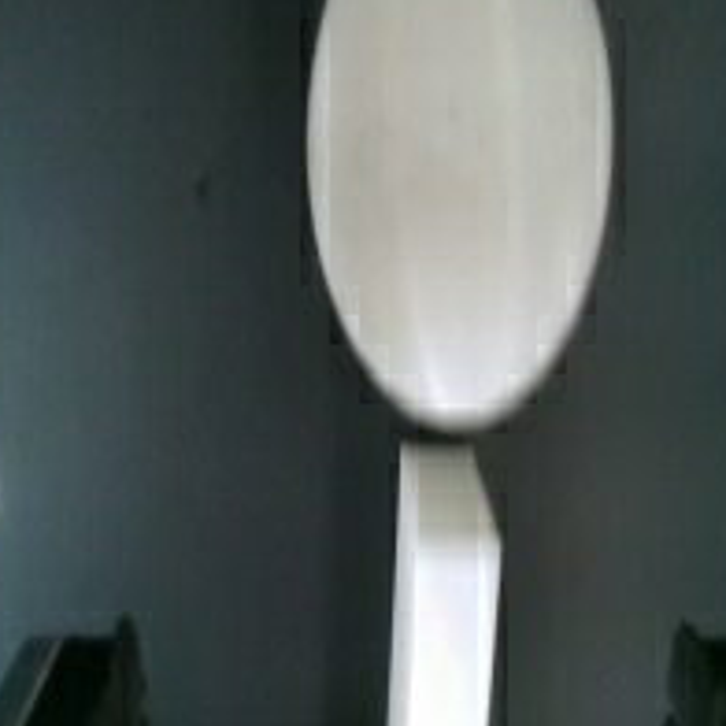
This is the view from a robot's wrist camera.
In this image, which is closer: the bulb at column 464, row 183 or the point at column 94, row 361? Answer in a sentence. Of the bulb at column 464, row 183 and the point at column 94, row 361, the one in front from the camera's view is the bulb at column 464, row 183.
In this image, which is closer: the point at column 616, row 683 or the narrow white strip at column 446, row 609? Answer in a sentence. Of the point at column 616, row 683 and the narrow white strip at column 446, row 609, the one in front from the camera's view is the narrow white strip at column 446, row 609.
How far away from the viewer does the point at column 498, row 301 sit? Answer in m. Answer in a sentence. The depth of the point at column 498, row 301 is 0.132 m.
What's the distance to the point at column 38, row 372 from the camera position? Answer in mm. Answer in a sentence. From the viewpoint of this photo, the point at column 38, row 372 is 154 mm away.
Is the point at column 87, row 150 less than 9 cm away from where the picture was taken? No.
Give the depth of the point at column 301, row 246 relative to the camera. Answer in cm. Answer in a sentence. From where the picture was taken, the point at column 301, row 246 is about 15.3 cm away.
